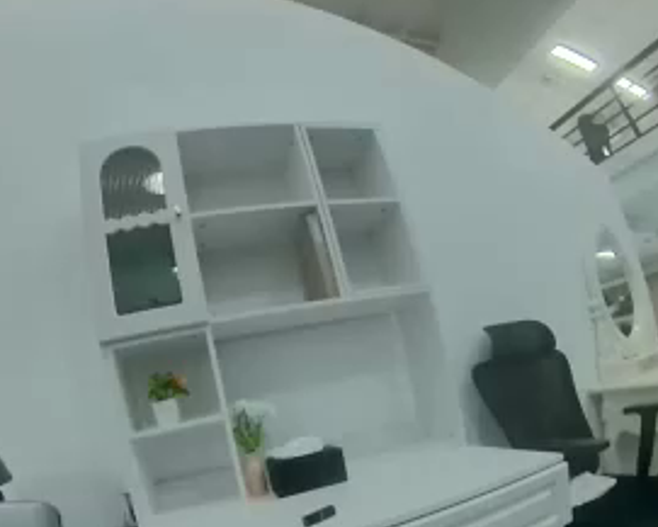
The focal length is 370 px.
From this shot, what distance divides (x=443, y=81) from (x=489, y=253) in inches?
40.93

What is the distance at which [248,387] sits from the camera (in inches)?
43.66

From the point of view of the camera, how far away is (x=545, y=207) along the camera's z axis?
1929mm

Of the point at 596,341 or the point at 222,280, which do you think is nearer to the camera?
the point at 222,280

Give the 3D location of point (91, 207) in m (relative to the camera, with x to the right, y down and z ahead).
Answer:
(-0.653, -0.195, 0.953)

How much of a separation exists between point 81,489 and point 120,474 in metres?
0.141

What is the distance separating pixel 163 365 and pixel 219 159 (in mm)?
735

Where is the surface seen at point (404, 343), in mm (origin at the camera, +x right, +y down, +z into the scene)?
(279, 282, 1323)

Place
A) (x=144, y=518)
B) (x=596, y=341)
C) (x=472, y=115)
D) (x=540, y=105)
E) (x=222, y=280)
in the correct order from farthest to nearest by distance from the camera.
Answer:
1. (x=540, y=105)
2. (x=472, y=115)
3. (x=596, y=341)
4. (x=222, y=280)
5. (x=144, y=518)

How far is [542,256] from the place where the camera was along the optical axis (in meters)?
1.776

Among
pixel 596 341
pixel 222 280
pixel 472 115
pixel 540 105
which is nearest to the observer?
pixel 222 280

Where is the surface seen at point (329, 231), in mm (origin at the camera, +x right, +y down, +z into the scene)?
(0, -96, 1149)

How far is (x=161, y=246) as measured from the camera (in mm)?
968

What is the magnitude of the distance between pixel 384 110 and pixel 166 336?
143.3 centimetres

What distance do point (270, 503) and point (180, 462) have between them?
0.370 m

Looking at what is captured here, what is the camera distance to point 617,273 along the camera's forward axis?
201.0cm

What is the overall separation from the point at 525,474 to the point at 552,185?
1849 millimetres

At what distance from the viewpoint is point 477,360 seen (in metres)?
1.405

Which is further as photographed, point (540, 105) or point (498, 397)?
point (540, 105)

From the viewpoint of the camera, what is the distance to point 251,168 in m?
1.391

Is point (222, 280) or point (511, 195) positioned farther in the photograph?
point (511, 195)

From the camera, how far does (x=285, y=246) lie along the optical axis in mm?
1326

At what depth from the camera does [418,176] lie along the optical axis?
5.477 ft
